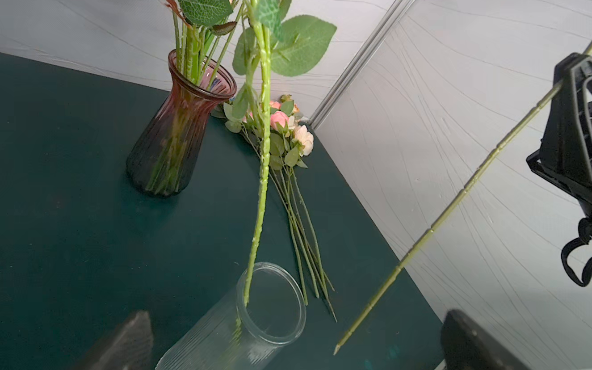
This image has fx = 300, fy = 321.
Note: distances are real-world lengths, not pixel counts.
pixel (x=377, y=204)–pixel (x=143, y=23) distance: 73.4 cm
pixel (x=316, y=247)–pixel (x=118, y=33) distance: 56.5 cm
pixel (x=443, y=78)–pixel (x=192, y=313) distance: 77.7 cm
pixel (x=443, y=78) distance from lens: 78.6 cm
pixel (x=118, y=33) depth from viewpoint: 56.9 cm
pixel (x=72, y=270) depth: 36.9 cm
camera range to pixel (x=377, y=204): 91.3 cm
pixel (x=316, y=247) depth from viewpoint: 64.2 cm
